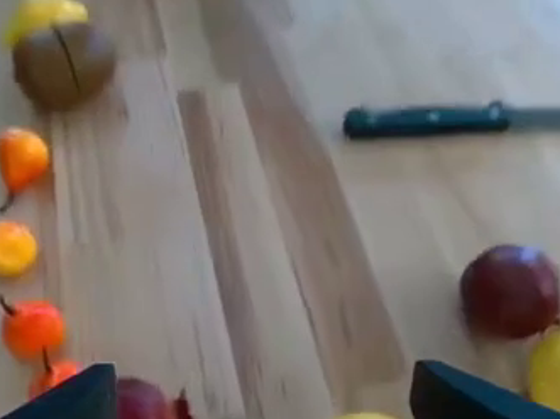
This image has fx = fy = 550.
Prompt: Tell me which way the dark red pomegranate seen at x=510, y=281 should move sideways to be centred in the frame.
Response: left

Prompt: Is rightward gripper motion going to take it away from the yellow lemon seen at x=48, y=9? (Y/N)
Response: Y

Prompt: After a forward step of 7 cm, would the gripper's fingertips sit short of the dark red pomegranate? (Y/N)
Response: Y

Prompt: Considering only vertical motion in the image, which direction moves the gripper toward the yellow lemon?
Response: up

Prompt: If the yellow lemon is your reference, is the dark red pomegranate up or down in this image?
Response: down

